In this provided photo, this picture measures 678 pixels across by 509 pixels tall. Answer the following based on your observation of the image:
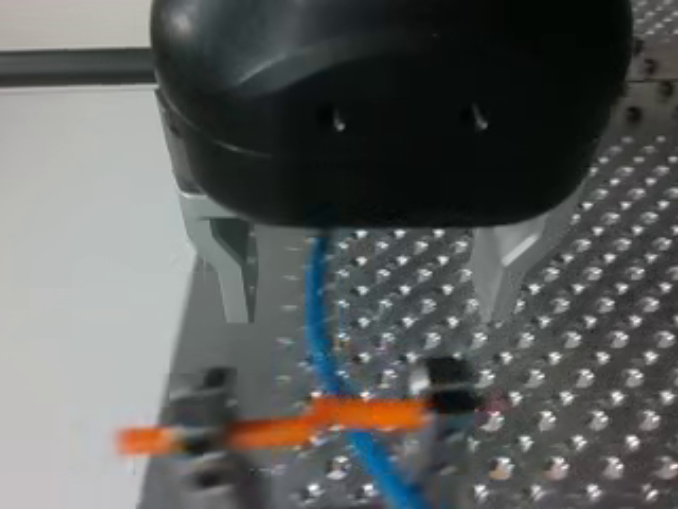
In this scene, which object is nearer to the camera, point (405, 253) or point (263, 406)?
point (263, 406)

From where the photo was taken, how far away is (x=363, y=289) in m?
0.307

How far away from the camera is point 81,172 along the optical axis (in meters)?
0.411

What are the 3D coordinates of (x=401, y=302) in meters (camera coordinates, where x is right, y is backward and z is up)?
(0.029, -0.299, -0.022)

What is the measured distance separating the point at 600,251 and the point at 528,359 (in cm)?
8.2

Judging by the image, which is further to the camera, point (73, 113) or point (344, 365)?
point (73, 113)

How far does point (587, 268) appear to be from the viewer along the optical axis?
0.314 meters

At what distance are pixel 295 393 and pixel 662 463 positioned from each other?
14.1cm

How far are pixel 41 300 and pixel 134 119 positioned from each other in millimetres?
181

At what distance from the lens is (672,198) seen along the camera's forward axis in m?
0.352

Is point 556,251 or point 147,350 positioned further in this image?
point 556,251

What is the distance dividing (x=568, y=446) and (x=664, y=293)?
104mm

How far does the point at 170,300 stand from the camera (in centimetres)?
32.1

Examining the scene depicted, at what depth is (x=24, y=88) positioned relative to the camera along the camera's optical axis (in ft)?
1.774

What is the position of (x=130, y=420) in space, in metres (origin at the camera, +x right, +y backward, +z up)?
(-0.087, -0.265, -0.069)

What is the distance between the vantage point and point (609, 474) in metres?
0.237

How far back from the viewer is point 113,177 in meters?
0.406
